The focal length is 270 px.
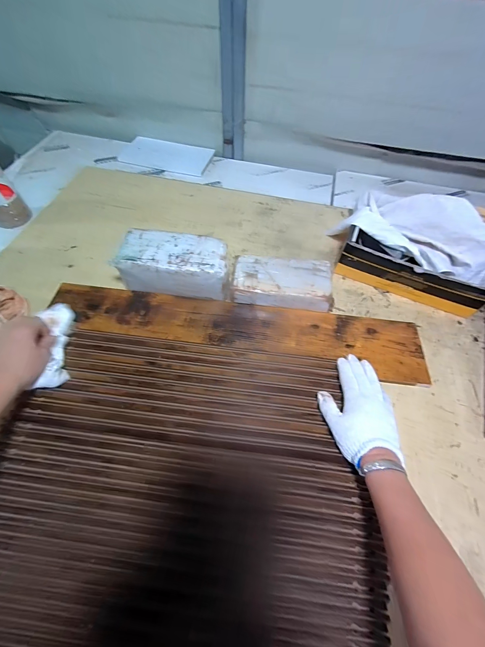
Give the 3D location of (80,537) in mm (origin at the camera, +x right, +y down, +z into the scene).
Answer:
(-201, 266, 341)

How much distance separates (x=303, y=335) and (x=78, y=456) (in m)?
0.423

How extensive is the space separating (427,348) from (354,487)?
0.327 meters

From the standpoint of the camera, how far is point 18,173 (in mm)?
830

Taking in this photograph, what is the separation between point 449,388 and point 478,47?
0.874 m

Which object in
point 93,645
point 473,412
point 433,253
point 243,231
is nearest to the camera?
point 93,645

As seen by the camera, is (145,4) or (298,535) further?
(145,4)

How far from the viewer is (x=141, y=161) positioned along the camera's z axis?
88.1 centimetres

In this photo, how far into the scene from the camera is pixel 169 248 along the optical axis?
0.536 m

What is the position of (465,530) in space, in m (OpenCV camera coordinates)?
(0.320, 0.298, 0.395)

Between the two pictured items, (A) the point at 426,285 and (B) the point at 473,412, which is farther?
(A) the point at 426,285

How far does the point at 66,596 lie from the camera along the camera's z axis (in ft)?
1.010

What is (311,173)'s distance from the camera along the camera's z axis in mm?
925

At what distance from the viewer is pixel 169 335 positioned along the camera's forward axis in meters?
0.538

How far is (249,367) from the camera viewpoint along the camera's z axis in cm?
48.5

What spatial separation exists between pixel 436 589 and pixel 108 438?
15.97 inches

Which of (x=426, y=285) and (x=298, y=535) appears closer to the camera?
(x=298, y=535)

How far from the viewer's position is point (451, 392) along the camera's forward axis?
1.661 ft

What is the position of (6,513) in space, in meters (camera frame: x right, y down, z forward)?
(-0.302, 0.243, 0.350)

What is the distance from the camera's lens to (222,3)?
2.135 ft

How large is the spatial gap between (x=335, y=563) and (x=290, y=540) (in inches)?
2.28

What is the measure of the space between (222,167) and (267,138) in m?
0.170

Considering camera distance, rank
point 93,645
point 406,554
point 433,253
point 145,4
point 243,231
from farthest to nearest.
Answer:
1. point 145,4
2. point 243,231
3. point 433,253
4. point 93,645
5. point 406,554
